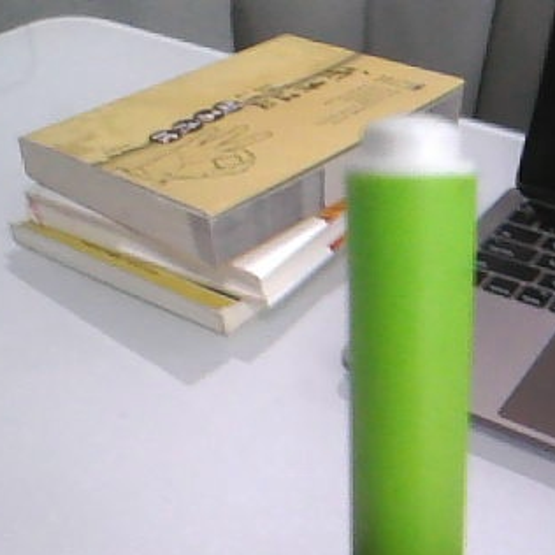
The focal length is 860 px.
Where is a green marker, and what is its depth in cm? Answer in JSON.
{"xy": [410, 185], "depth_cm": 8.5}
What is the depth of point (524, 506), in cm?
36.1
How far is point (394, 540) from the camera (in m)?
0.10
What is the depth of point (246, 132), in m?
0.46
